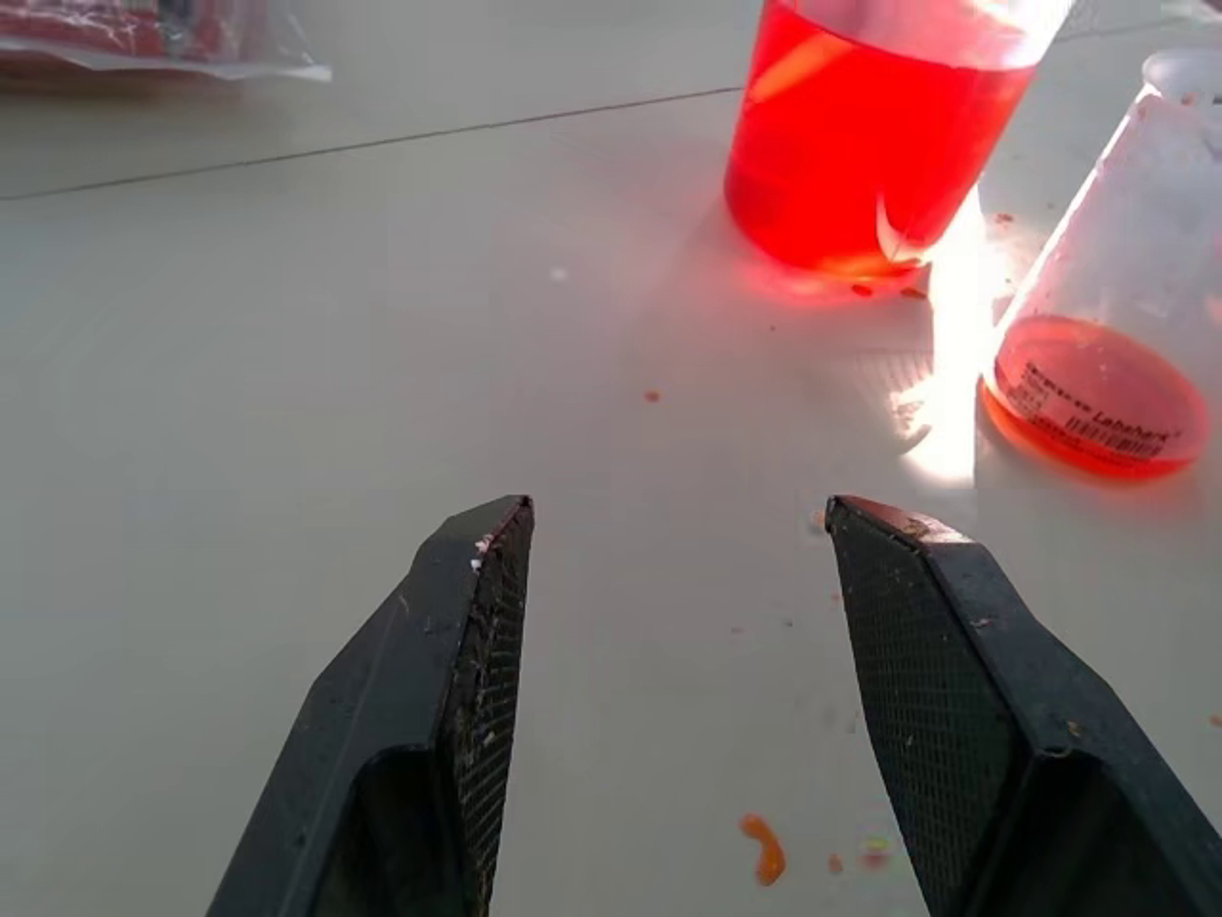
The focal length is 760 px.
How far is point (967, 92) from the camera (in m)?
0.217
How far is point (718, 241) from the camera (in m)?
0.272
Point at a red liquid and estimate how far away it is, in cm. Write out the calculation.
Pixel: (860, 138)
Edges: (741, 120), (975, 182)
Size in pixels = sqrt((975 - 741)**2 + (182 - 120)**2) = 242 px
True size ~ 8.0 cm
Depth = focal length * true size / size in pixels = 760 * 8.0 / 242 = 25.1 cm
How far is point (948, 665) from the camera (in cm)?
7.0
